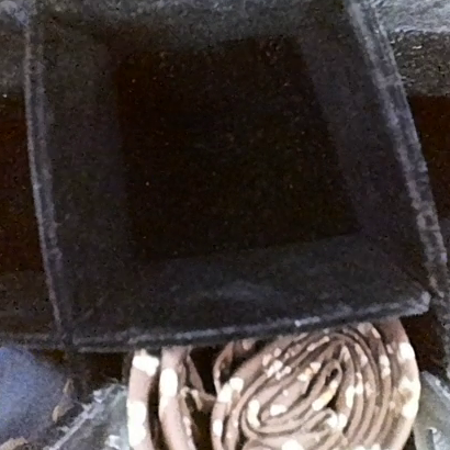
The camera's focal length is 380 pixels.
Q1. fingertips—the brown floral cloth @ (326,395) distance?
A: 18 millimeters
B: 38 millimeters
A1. A

